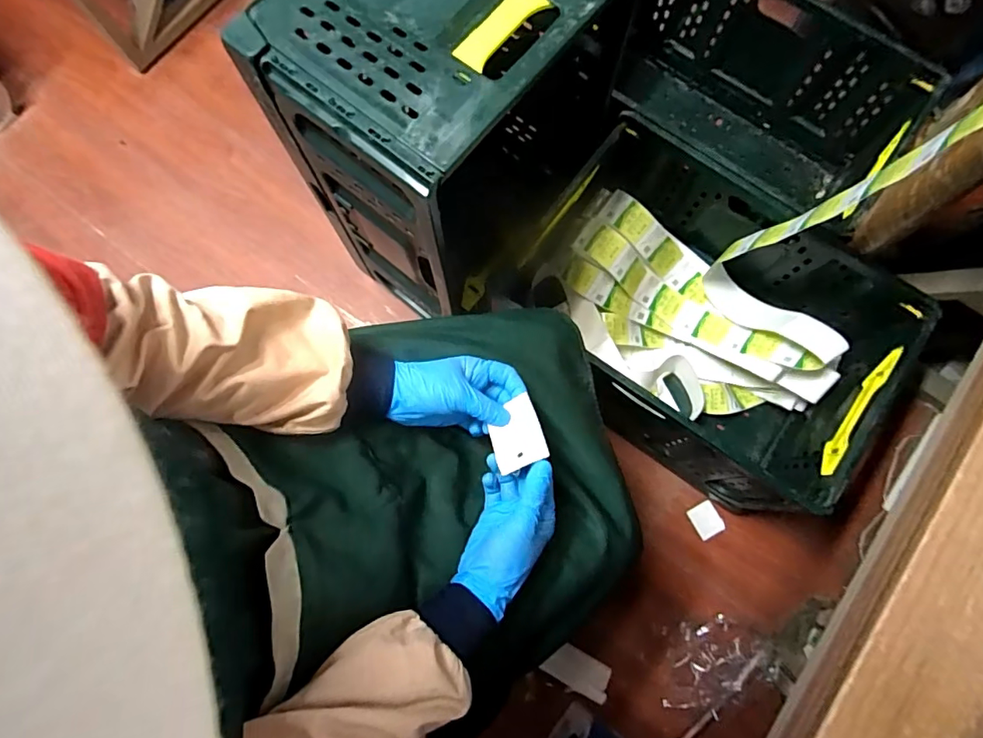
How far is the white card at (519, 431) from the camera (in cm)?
49.4
